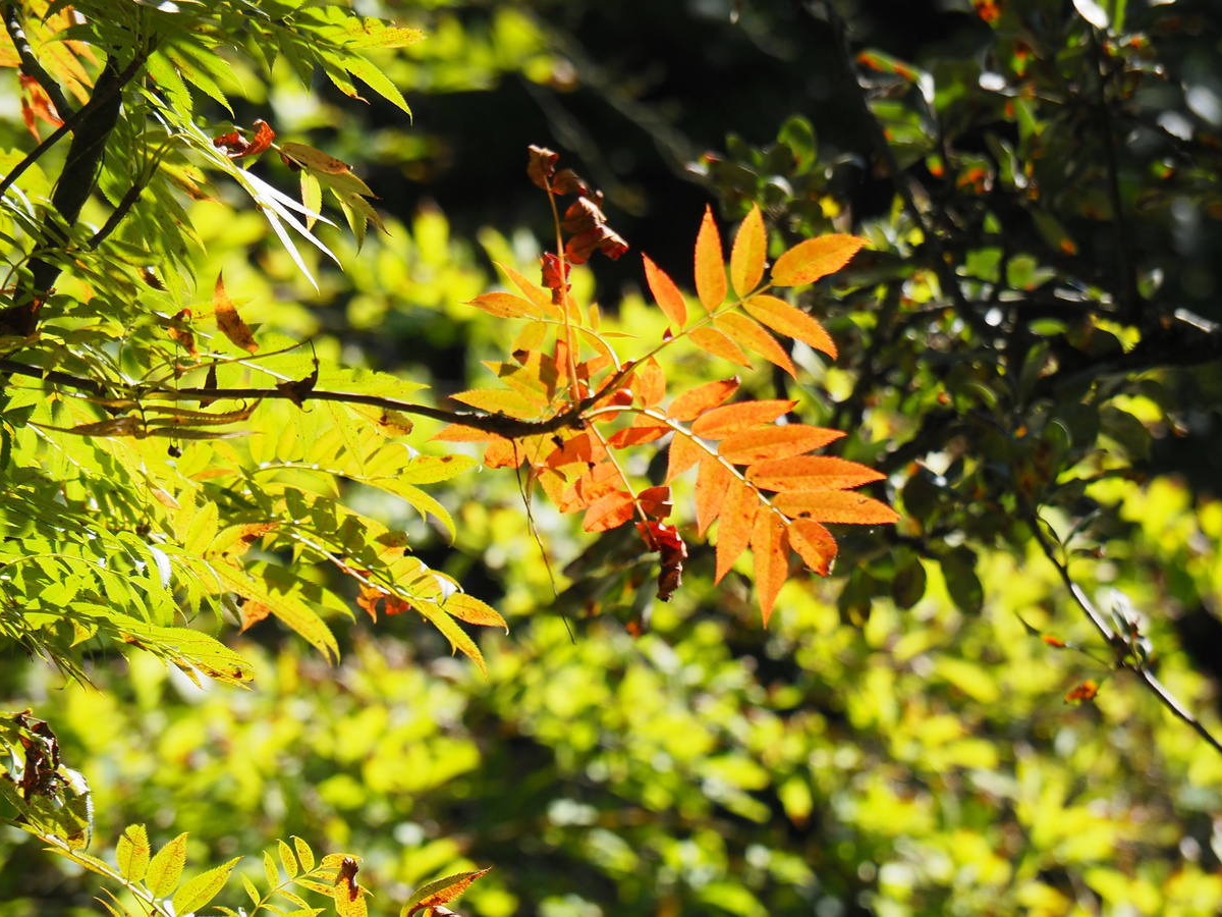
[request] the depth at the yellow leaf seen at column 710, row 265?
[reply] 21.6 inches
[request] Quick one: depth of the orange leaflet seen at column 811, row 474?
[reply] 21.5 inches
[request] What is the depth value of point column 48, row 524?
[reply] 20.0 inches
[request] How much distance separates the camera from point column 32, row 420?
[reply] 21.2 inches
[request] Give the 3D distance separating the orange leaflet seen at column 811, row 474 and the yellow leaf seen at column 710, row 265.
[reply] 3.5 inches
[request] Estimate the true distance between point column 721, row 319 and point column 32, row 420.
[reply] 10.2 inches
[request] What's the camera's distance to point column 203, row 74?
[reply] 21.8 inches
